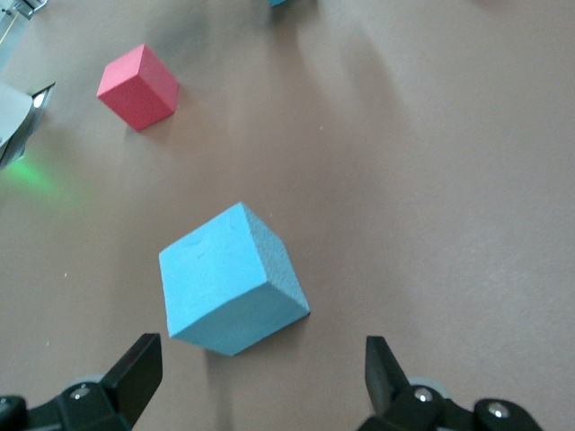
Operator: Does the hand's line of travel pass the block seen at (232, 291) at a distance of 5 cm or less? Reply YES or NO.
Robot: YES
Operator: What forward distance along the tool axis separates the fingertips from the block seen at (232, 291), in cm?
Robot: 1.9 cm
